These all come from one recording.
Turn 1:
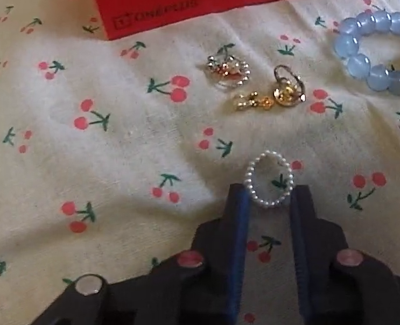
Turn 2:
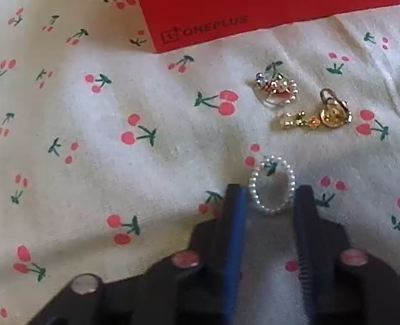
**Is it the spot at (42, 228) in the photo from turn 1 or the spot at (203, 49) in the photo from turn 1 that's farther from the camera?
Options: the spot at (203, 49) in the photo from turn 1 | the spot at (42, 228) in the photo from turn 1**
the spot at (203, 49) in the photo from turn 1

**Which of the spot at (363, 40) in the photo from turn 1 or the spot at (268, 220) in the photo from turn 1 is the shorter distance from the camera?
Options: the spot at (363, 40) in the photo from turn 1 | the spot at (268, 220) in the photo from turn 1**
the spot at (268, 220) in the photo from turn 1

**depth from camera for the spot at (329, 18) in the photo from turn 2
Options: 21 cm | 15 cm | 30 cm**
15 cm

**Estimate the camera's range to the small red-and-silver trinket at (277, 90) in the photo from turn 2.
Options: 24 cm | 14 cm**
14 cm

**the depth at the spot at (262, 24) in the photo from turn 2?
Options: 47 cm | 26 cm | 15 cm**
15 cm

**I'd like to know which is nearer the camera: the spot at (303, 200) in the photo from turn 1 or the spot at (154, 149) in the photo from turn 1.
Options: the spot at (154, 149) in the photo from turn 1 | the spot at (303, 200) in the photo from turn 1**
the spot at (303, 200) in the photo from turn 1

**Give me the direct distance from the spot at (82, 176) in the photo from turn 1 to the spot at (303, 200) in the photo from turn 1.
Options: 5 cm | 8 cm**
8 cm

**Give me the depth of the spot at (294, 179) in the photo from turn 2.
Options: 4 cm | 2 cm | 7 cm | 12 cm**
12 cm

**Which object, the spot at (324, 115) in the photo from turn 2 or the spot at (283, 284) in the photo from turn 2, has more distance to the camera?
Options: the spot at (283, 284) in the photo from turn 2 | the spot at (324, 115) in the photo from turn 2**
the spot at (324, 115) in the photo from turn 2

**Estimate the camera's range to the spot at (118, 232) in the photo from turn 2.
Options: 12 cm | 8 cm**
12 cm

